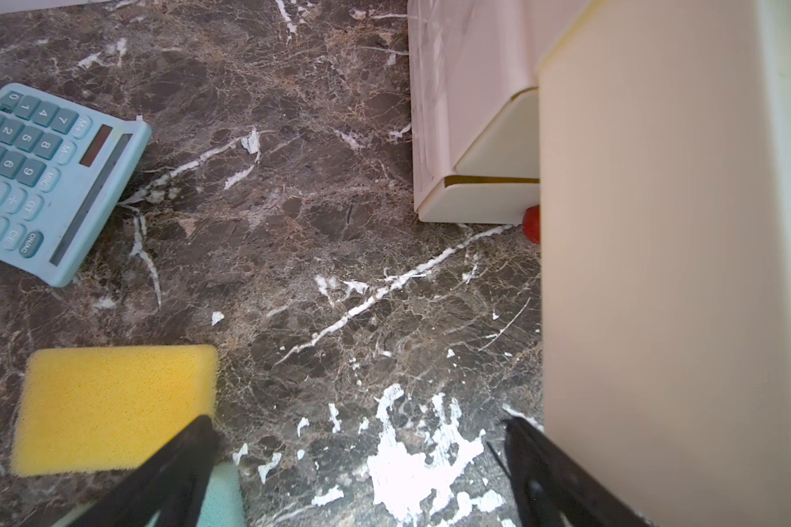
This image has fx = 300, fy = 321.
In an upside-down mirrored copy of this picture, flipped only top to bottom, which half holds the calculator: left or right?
left

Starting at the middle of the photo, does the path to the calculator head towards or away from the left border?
towards

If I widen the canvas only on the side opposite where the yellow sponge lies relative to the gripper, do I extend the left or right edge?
right

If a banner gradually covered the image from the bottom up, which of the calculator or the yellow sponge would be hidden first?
the yellow sponge

